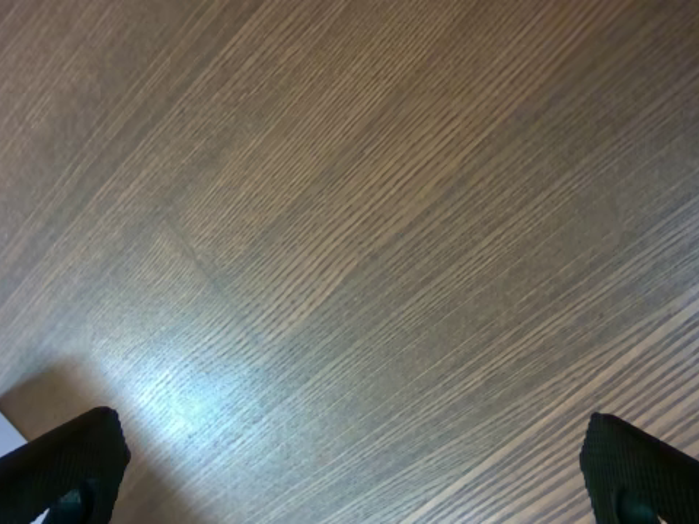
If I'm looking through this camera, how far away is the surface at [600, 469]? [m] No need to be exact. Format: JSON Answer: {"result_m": 0.09}
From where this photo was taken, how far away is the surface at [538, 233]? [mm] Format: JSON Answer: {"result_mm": 231}
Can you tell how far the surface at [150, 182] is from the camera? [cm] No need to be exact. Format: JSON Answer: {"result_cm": 28}
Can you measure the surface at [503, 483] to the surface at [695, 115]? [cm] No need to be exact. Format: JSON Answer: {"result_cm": 20}
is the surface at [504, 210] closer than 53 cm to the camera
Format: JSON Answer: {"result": true}
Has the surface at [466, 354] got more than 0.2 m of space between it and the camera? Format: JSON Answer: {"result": true}
